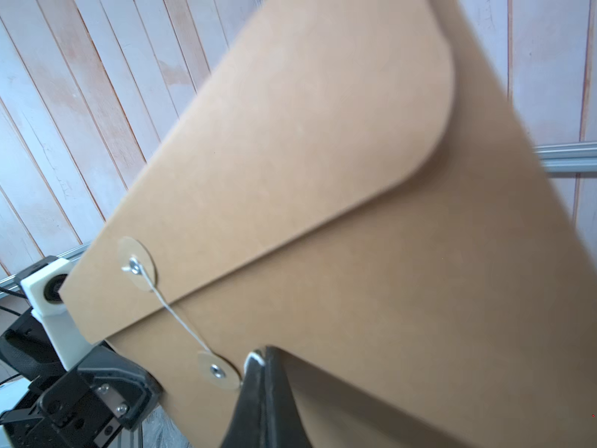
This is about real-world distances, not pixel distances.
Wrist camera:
Measured point to point, the spot at pixel [168, 320] and the spot at pixel [369, 384] are 0.093 meters apart.
The distance from the camera to the spot at pixel [288, 345] is 0.091 meters.
Of the spot at pixel [168, 320] and the spot at pixel [369, 384], the more remote from the camera is the spot at pixel [168, 320].
